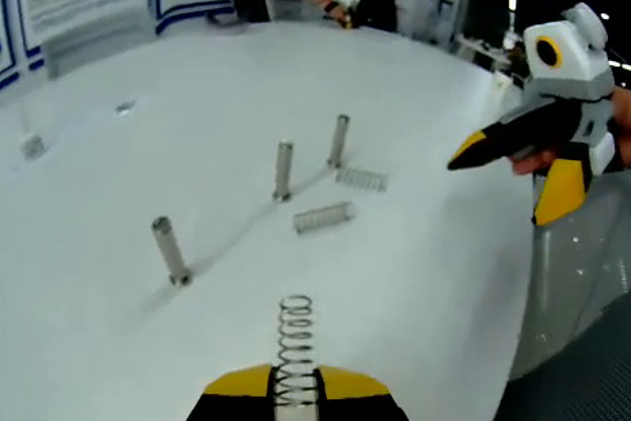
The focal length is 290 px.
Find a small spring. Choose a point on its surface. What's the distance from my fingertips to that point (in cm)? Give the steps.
Where the fingertips would meet: at (296, 366), depth ≈ 11.6 cm
Small spring: at (360, 178), depth ≈ 28.2 cm
Ahead = object depth - fingertip depth = 28.2 - 11.6 = 16.6 cm
Right of the fingertips ≈ 6.9 cm
Down from the fingertips ≈ -11.2 cm
Distance = √(ahead² + right² + down²) = √(16.6² + 6.9² + (-11.2)²) = 21.2 cm
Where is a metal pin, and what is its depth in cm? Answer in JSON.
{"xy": [179, 273], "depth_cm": 18.6}
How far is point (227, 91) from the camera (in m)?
0.429
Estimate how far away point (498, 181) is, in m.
0.324
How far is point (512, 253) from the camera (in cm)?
23.6
